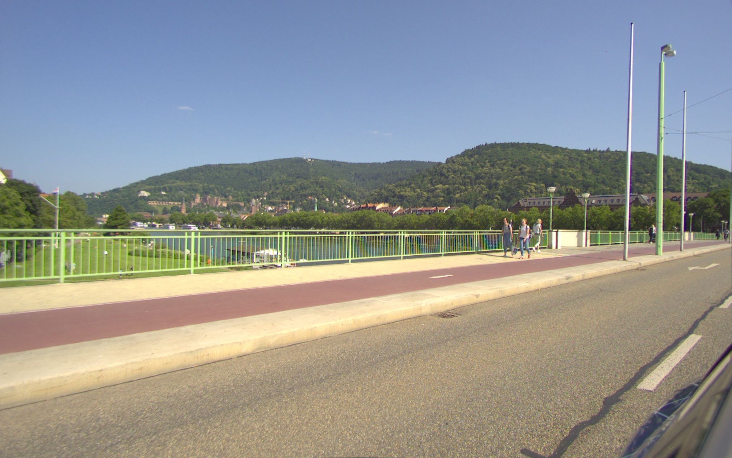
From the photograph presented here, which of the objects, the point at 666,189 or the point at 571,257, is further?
the point at 666,189

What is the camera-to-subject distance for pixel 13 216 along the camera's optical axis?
6460cm

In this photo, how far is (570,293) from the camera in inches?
343

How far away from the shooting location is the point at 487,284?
8602 mm

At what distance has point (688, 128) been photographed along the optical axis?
2401 cm

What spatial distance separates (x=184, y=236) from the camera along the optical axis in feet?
29.4

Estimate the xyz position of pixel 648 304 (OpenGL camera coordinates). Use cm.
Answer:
(577, -153, -759)

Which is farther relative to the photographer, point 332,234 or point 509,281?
point 332,234

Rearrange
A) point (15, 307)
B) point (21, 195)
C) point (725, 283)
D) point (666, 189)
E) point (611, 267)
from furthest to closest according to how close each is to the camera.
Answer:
point (21, 195) → point (666, 189) → point (611, 267) → point (725, 283) → point (15, 307)

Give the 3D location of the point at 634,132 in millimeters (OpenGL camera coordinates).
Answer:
(11784, 3807, -16315)

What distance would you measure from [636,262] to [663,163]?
855cm

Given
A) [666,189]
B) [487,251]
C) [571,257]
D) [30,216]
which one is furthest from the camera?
[30,216]

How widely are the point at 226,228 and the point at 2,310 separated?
15.4 ft

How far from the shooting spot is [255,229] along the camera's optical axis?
10143mm

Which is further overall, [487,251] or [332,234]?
[487,251]

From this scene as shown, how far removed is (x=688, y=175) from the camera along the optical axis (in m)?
24.0

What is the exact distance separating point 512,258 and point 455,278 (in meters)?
7.04

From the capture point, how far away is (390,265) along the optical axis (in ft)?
38.6

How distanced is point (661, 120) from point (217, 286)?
23.7 metres

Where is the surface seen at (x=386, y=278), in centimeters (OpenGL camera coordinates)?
(61, -125, -917)

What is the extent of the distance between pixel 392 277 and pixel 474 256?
7358mm

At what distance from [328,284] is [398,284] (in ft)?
5.03

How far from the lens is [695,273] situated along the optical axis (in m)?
13.3
